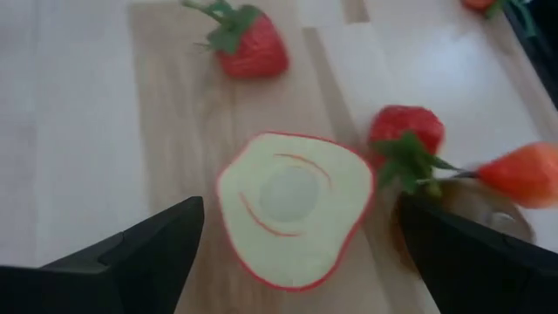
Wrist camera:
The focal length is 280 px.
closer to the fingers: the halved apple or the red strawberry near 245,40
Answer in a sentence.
That's the halved apple.
